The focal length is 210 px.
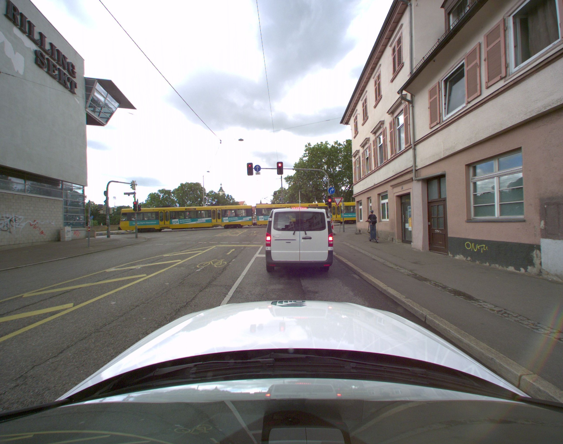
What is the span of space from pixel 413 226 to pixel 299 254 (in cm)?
692

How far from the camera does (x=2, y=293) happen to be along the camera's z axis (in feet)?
15.5

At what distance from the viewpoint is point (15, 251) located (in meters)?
11.9

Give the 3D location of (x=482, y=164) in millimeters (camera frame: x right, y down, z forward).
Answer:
(6041, -1710, 6455)

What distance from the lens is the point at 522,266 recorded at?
5.25m

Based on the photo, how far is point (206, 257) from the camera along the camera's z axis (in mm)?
8639

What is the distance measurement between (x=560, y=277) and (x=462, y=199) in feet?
10.2

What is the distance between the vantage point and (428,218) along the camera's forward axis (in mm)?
8979

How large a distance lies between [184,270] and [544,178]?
943 centimetres

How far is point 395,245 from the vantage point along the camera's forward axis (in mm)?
10630

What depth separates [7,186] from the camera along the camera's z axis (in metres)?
12.9

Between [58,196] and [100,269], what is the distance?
15.7 meters

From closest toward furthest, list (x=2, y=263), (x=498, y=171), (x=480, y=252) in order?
(x=498, y=171), (x=480, y=252), (x=2, y=263)

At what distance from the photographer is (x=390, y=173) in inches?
470

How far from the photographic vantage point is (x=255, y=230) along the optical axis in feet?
81.8

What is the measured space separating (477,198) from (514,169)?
1.34 m

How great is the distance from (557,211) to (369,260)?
172 inches

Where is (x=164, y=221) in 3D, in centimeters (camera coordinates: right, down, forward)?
(-1718, 7, 3000)

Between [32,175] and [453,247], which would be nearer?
[453,247]

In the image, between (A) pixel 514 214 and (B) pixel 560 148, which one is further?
(A) pixel 514 214

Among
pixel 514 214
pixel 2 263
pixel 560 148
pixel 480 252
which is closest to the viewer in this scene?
pixel 560 148

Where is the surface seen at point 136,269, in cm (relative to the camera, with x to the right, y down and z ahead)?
(-469, 151, 666)

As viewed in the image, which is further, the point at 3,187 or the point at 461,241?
the point at 3,187
